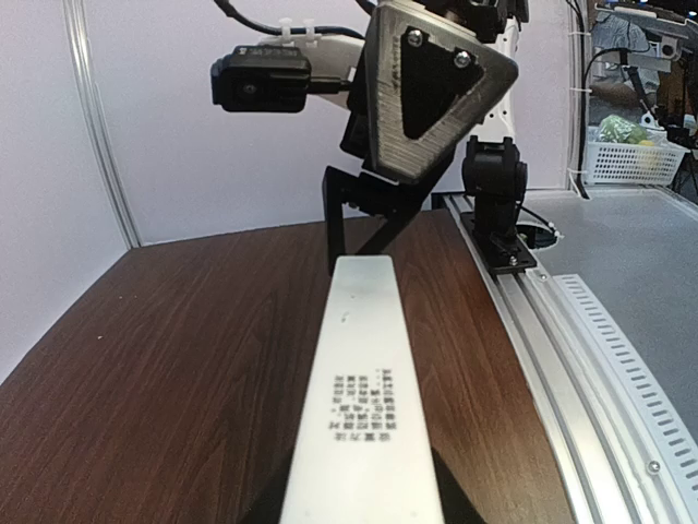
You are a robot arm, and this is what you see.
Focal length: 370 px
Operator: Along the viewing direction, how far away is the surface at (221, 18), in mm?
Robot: 555 mm
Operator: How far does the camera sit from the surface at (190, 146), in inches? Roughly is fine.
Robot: 27 in
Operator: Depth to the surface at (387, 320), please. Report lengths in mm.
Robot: 121 mm
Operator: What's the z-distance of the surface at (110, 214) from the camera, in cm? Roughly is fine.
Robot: 72 cm
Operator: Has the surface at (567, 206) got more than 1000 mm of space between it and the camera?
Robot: no
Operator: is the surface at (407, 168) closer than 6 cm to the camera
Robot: no
